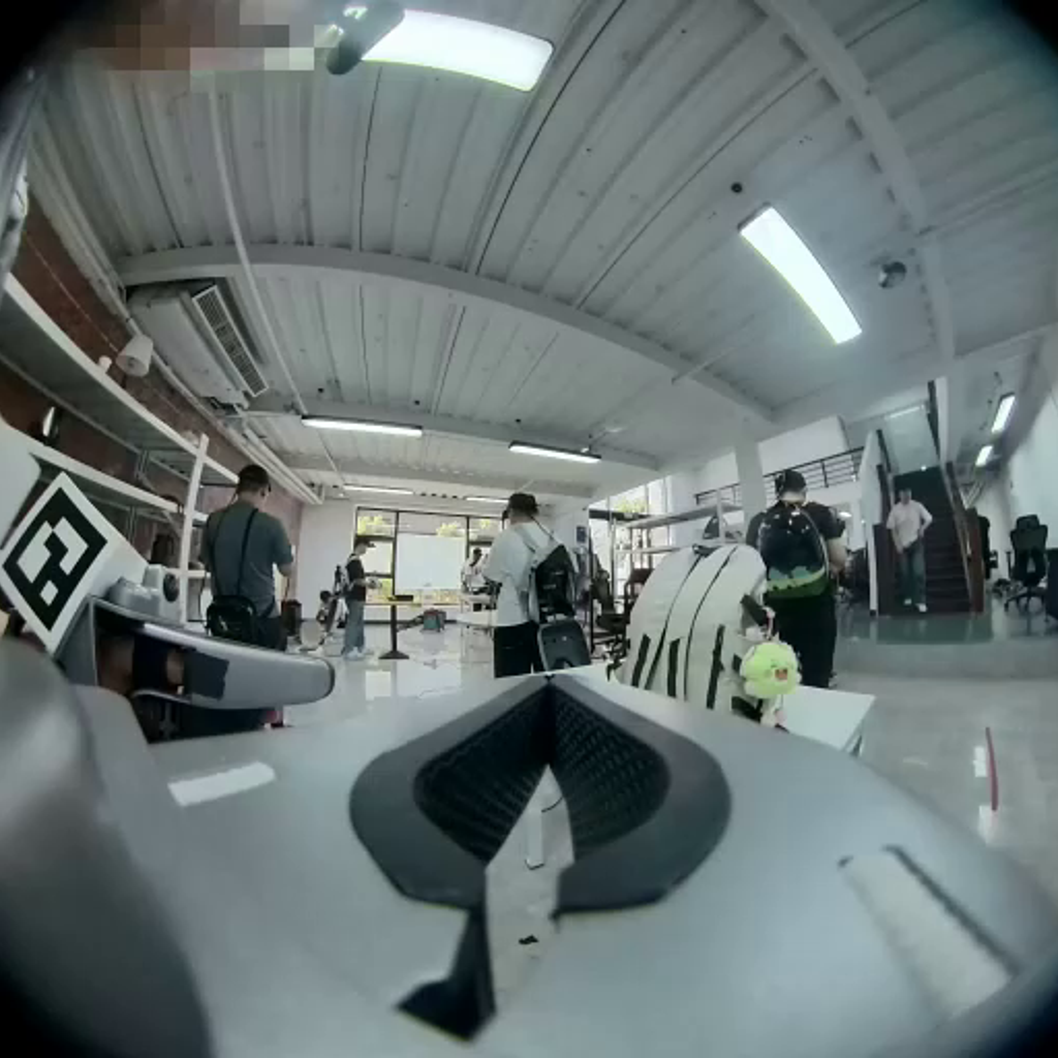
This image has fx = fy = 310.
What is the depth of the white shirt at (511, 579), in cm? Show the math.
True size ≈ 64.6 cm
Endpoints: (498, 625), (529, 524)
Size in the image = sqrt((529 - 498)^2 + (625 - 524)^2) = 106 px
Distance from the camera = focal length * true size / size in the image = 310 * 64.6 / 106 = 188.9 cm
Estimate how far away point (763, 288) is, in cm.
153.4
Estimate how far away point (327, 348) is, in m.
2.015
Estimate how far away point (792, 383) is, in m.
2.551
